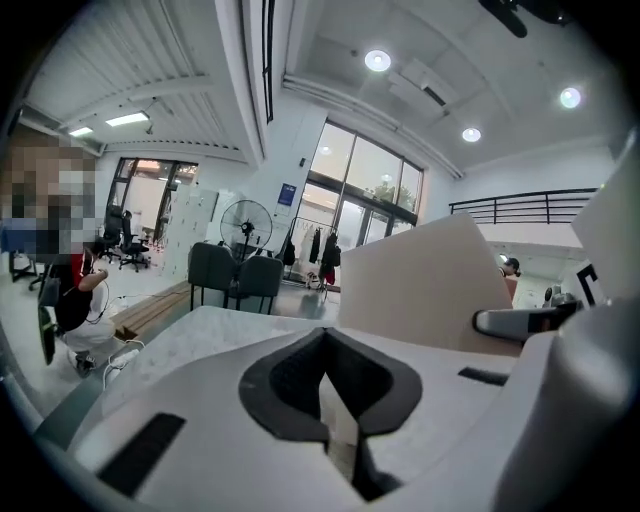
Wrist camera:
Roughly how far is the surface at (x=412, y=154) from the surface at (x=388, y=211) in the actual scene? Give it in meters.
Roughly 2.036 meters

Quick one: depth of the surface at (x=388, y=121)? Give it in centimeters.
Roughly 309.0 centimeters

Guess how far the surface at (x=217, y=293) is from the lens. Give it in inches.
Roughly 83.2 inches

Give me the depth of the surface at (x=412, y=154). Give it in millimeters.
Roughly 3682 millimeters

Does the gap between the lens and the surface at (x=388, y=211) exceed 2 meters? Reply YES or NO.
YES

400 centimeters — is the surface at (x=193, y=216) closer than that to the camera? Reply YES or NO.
YES

